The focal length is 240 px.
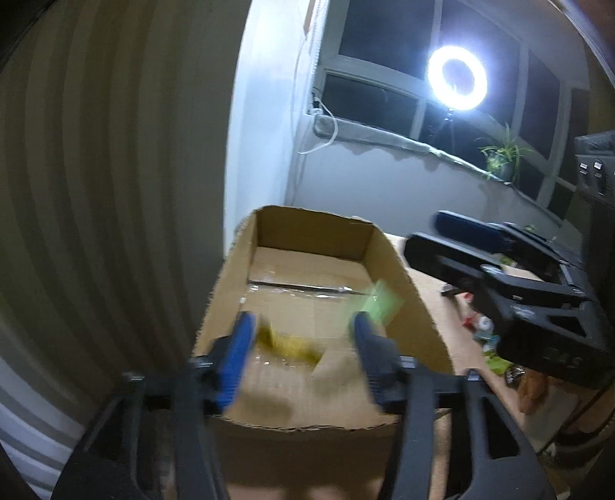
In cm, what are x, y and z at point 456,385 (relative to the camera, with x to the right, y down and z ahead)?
(5.6, 4.7, 6.3)

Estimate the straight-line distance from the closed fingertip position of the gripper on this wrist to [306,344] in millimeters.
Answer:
83

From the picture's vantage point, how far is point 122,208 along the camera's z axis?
0.17 meters

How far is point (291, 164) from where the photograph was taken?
29.73 inches

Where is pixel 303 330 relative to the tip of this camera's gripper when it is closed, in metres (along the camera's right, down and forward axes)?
(0.001, 0.037, 0.089)

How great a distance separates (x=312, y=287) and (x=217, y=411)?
0.21m

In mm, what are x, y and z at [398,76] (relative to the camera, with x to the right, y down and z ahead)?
(612, -1142, 1093)

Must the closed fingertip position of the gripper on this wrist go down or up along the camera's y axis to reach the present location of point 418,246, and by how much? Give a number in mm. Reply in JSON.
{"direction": "up", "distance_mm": 39}

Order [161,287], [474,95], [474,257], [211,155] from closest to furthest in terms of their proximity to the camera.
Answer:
1. [474,257]
2. [211,155]
3. [161,287]
4. [474,95]

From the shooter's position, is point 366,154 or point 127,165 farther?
point 366,154

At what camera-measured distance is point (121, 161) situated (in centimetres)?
14.7

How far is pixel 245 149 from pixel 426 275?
0.32 m

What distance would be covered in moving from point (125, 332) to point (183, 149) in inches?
9.11

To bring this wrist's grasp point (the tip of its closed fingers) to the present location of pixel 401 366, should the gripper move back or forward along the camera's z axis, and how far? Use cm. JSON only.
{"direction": "back", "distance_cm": 5.8}

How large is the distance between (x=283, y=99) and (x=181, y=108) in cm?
28.7

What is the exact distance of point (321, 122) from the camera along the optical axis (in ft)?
2.23

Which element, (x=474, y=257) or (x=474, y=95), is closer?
(x=474, y=257)

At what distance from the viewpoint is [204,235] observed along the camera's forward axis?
0.18 metres

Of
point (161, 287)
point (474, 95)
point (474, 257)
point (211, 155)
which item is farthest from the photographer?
point (474, 95)

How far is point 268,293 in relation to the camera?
0.25 meters

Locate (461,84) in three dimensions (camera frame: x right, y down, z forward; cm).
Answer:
(62.2, -67.2, 58.4)

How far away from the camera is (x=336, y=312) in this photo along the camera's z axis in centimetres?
24.6

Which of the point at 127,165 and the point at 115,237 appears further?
the point at 115,237

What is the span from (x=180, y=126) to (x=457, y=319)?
37.3cm

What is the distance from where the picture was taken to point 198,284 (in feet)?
0.69

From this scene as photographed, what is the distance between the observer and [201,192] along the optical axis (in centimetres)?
15.9

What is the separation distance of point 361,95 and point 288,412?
1623 millimetres
